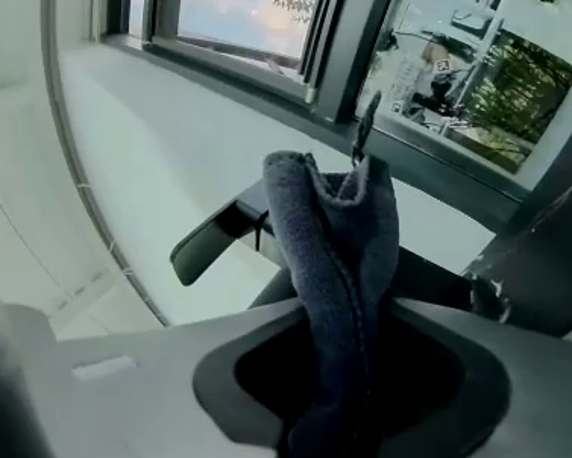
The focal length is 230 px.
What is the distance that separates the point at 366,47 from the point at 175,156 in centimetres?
46.0

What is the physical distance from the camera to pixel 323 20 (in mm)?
338

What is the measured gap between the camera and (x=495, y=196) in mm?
363

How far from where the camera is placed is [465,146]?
40.7 centimetres

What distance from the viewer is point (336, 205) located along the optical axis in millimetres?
87

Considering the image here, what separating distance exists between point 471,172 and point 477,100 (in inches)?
6.82

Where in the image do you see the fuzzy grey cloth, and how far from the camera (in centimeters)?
[325, 234], 8.6 centimeters

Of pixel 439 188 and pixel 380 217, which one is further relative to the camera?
pixel 439 188

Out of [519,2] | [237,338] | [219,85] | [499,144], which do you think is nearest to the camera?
[237,338]

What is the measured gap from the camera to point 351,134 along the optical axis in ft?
1.46

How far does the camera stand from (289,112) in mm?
472

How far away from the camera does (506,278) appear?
0.10 meters

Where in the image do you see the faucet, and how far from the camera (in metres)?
(219,228), 0.156 metres

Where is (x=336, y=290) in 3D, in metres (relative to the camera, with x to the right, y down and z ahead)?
(0.018, 0.023, 0.084)

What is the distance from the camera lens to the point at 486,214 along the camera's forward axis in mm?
327

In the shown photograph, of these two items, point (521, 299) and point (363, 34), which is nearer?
point (521, 299)

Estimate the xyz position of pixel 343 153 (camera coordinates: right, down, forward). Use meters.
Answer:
(0.111, -0.150, 0.431)

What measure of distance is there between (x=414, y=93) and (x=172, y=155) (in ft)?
1.84

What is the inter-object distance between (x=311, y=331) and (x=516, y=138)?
622 millimetres
